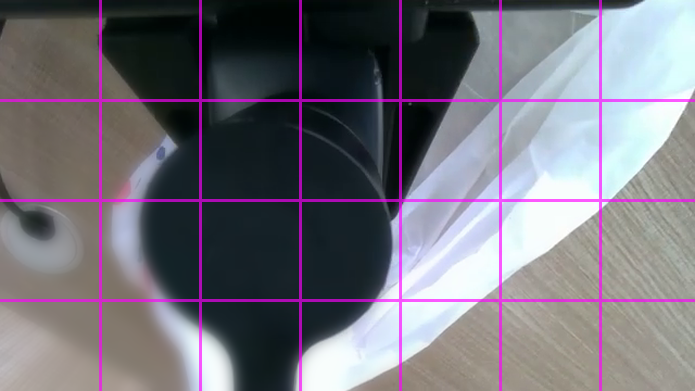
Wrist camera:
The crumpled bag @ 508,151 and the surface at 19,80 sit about 0.299 metres from each other.
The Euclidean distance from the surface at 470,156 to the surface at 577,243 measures 0.095 metres.
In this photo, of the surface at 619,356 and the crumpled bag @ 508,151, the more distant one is the surface at 619,356.
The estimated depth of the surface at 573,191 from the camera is 0.194 metres.
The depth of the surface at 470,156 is 0.229 metres.
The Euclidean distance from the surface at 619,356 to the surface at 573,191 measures 0.176 metres.
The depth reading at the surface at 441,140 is 0.229 metres.
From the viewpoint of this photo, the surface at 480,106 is 0.221 metres away.
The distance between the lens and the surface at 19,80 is 0.207 metres.
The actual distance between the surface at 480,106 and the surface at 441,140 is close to 0.031 metres.
